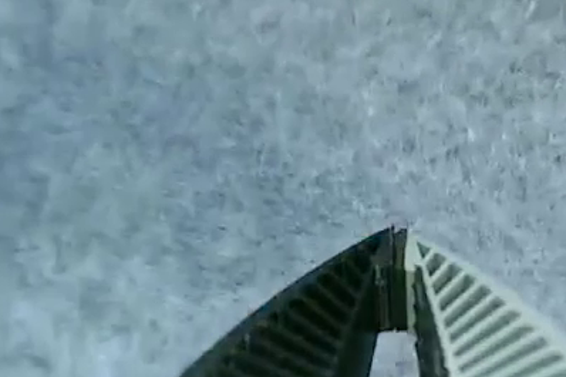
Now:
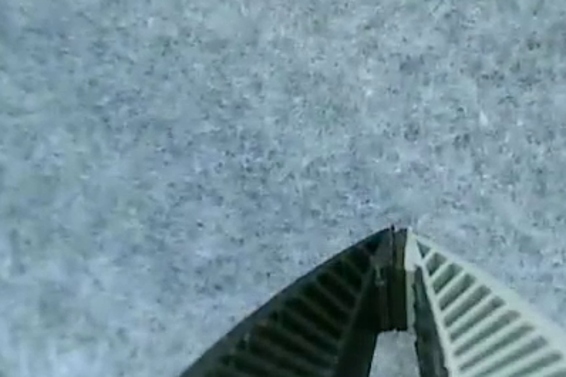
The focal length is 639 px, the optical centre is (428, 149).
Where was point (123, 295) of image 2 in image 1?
[155, 290]
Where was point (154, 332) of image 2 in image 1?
[182, 322]
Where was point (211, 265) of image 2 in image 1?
[232, 263]
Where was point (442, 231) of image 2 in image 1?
[436, 232]
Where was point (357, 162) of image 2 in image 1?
[361, 173]
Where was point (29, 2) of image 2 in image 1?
[69, 34]
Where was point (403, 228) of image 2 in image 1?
[402, 228]
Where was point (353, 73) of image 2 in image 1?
[356, 94]
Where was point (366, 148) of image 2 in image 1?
[368, 160]
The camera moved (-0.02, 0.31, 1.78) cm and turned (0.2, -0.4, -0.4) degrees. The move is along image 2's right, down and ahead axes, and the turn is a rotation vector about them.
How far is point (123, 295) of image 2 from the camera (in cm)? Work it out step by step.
Same point in image 1: (155, 290)
Lens distortion: small
Corrected for the turn = (155, 290) rotated by (-0.2, 0.4, 0.4) degrees = (159, 290)
Shift in x = 159 - 123 = 36 px
Pixels from centre = 159 - 428 = -269 px
Depth = (focal length * move right - pixels from centre * move ahead) / shift = (639 * (-0.02) - (-269) * 1.78) / 36 = (-12.78 - (-478.82)) / 36 = 466.04 / 36 = 12.9 cm
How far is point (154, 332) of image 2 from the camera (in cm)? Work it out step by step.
Same point in image 1: (182, 322)
Lens distortion: small
Corrected for the turn = (182, 322) rotated by (-0.2, 0.4, 0.4) degrees = (186, 322)
Shift in x = 186 - 154 = 32 px
Pixels from centre = 186 - 428 = -242 px
Depth = (focal length * move right - pixels from centre * move ahead) / shift = (639 * (-0.02) - (-242) * 1.78) / 32 = (-12.78 - (-430.76)) / 32 = 417.98 / 32 = 13.1 cm
